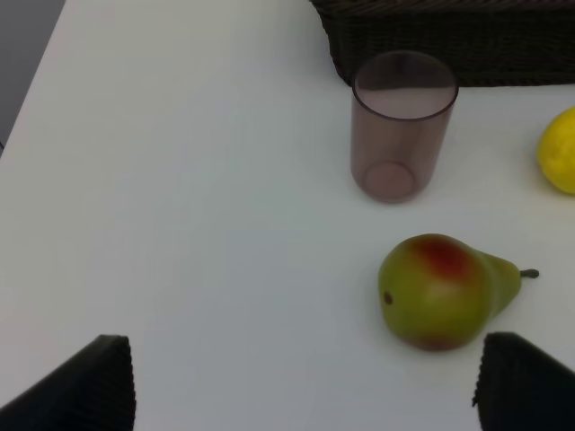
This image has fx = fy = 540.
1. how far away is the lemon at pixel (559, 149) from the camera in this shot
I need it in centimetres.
~39.8 cm.
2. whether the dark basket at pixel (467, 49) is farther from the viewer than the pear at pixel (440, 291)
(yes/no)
Yes.
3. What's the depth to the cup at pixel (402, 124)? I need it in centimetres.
~34.9 cm.
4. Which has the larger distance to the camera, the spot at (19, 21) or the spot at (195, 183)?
The spot at (19, 21).
